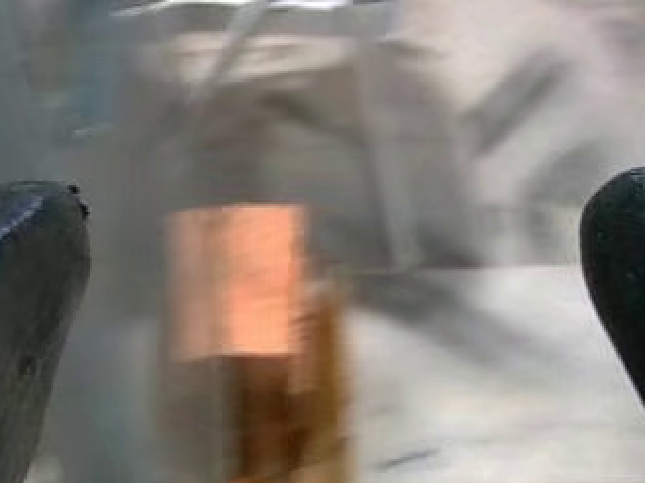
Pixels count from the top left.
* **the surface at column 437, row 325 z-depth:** 106.0 centimeters.
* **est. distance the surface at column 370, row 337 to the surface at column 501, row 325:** 16.6 centimeters.
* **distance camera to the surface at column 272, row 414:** 85.6 centimeters.
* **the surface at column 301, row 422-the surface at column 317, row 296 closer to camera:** The surface at column 301, row 422.
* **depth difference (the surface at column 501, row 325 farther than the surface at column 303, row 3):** 20.7 centimeters.
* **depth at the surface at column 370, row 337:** 104.6 centimeters.
